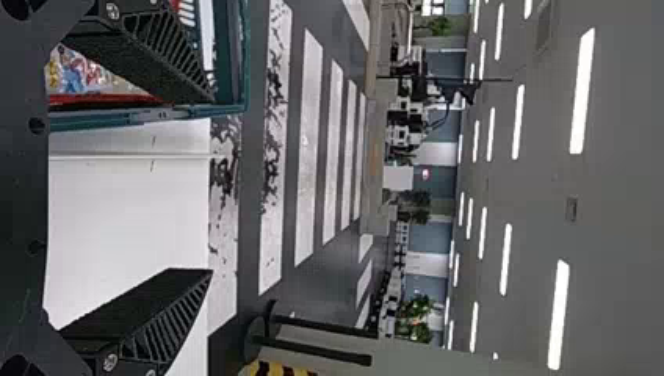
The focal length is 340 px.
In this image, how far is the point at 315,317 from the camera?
13.543ft

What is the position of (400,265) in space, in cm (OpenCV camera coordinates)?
(301.2, 351.6, 1506.4)

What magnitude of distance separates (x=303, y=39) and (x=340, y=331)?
8.303 ft

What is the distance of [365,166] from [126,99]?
20.864ft

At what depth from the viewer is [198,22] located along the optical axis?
0.432 meters

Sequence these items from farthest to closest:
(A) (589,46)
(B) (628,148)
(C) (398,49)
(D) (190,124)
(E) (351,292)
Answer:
(C) (398,49) → (E) (351,292) → (A) (589,46) → (B) (628,148) → (D) (190,124)

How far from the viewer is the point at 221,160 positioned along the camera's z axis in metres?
1.979

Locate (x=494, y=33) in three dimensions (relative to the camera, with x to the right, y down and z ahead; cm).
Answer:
(413.6, -390.8, 861.1)

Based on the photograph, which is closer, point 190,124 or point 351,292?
point 190,124

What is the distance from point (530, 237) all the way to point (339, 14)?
13.097ft

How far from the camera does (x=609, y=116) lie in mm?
2964

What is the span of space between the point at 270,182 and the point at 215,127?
822mm

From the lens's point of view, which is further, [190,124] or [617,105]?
[617,105]

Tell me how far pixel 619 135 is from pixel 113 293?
3609 mm

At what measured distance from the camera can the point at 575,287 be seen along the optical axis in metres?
3.333

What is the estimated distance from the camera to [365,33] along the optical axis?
5.894 m

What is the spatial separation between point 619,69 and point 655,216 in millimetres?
1360

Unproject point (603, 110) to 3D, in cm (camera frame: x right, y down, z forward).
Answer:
(249.5, -69.9, 309.0)

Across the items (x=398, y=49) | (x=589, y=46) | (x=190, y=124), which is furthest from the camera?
(x=398, y=49)

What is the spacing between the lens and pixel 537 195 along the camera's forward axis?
4.654 meters

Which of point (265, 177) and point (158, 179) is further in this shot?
point (265, 177)

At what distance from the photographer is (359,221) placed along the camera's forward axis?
21.416 feet

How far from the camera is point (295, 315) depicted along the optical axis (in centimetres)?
337.6
